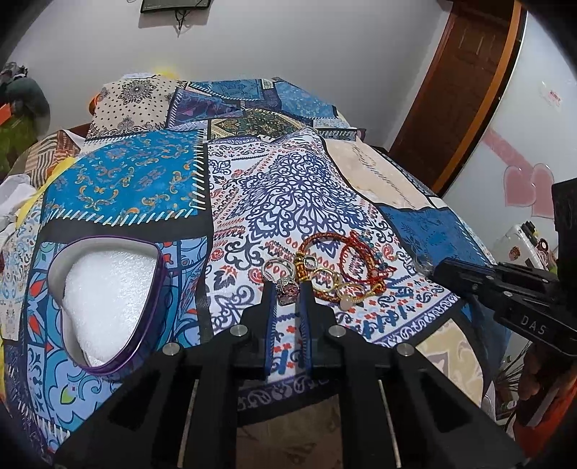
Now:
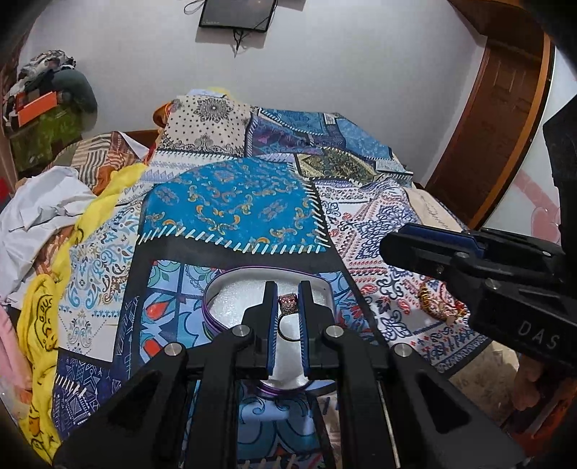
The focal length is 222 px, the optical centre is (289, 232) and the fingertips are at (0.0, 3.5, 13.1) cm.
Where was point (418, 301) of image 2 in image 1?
[292, 272]
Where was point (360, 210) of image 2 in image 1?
[255, 164]
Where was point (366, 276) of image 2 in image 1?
[222, 239]
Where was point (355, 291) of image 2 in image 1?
[207, 259]
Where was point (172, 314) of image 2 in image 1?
[46, 290]
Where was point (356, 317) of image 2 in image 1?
[191, 293]
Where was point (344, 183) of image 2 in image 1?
[246, 139]
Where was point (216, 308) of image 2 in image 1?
[68, 282]
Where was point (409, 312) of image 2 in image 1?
[266, 289]
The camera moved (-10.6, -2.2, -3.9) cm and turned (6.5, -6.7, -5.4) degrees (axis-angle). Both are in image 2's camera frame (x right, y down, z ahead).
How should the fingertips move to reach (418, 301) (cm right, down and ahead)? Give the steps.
Match in image 1: (292, 272)
Lens distortion: too large to triangulate
Depth by eye ≈ 17.5 cm
Right of the camera ≈ 12.0 cm
Down from the camera ≈ 6.5 cm
From the fingertips = (right, down, depth) - fingertips = (12.0, 6.5, 17.5) - (0.0, 3.5, 13.1) = (12.0, 3.0, 4.4) cm
Between the fingers? no
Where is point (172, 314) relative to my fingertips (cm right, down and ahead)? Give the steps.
Match in image 1: (46, 290)
Lens distortion: too large to triangulate
Depth by eye ≈ 14.9 cm
Right of the camera ≈ -9.2 cm
Down from the camera ≈ 6.4 cm
From the fingertips = (right, down, depth) - fingertips = (-9.2, 6.4, 14.9) - (0.0, 3.5, 13.1) = (-9.2, 2.9, 1.8) cm
Between the fingers? no
